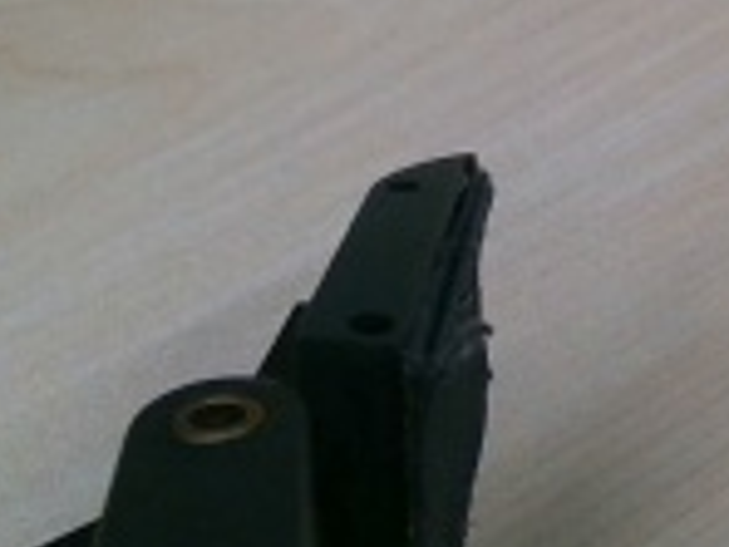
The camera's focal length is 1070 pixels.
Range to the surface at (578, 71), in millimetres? 161 mm
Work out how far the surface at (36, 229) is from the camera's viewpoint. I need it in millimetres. 151 mm
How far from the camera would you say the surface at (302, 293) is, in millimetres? 146 mm
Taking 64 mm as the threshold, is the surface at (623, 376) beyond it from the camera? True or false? true
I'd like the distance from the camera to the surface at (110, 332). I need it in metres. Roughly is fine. 0.14 m
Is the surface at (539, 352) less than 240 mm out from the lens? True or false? true
